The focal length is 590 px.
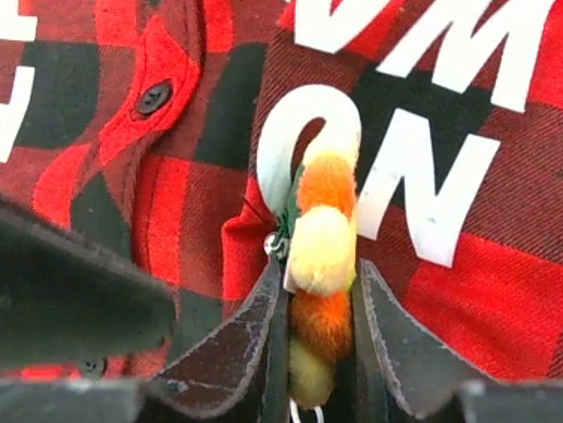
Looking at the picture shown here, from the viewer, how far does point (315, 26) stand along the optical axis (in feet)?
0.505

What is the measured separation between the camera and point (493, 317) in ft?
0.446

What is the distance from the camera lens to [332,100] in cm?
15.3

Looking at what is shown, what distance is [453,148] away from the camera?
14.3cm

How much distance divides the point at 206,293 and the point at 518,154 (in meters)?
0.091

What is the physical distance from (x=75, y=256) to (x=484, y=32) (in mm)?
109

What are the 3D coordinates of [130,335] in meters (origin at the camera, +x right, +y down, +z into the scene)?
(-0.027, 0.022, 0.108)

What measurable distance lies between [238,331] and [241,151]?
0.253 ft

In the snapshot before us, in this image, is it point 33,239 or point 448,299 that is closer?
point 33,239

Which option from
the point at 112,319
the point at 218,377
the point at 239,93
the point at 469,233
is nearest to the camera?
the point at 218,377

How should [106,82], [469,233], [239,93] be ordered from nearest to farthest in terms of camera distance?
[469,233], [239,93], [106,82]

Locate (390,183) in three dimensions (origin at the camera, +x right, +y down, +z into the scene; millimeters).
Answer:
(28, -7, 147)

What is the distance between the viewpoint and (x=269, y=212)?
153 millimetres

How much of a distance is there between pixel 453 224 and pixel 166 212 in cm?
8.2

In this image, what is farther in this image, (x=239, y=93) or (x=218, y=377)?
(x=239, y=93)

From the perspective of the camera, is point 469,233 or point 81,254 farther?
point 469,233

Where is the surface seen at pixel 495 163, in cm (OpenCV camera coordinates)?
(5.2, -1.2, 13.8)

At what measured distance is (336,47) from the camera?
153 millimetres

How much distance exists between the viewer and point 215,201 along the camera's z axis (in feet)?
0.551

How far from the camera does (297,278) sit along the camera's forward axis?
0.113 metres

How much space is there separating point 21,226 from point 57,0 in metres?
0.137

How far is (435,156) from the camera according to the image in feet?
0.472
